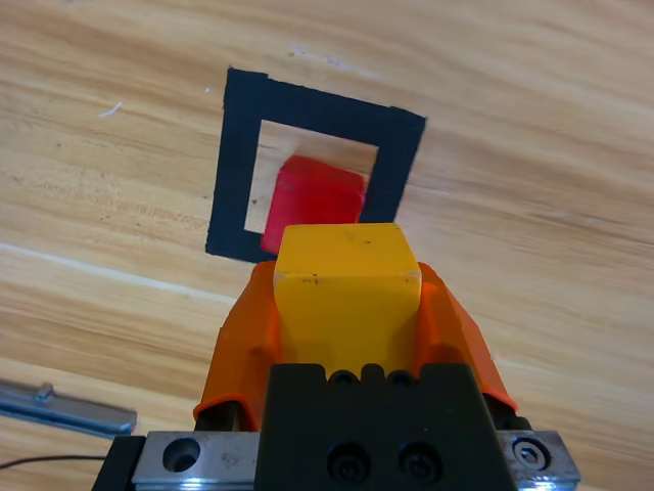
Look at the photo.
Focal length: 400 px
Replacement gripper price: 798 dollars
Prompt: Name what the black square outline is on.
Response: A wooden surface

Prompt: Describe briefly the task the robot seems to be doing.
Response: Placing or stacking colored blocks

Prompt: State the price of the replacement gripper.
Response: 798 dollars

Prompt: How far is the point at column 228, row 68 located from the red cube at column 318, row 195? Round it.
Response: 0.08 meters.

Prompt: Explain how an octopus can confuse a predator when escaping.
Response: An octopus can squirt a cloud of dark ink to hide its escape.

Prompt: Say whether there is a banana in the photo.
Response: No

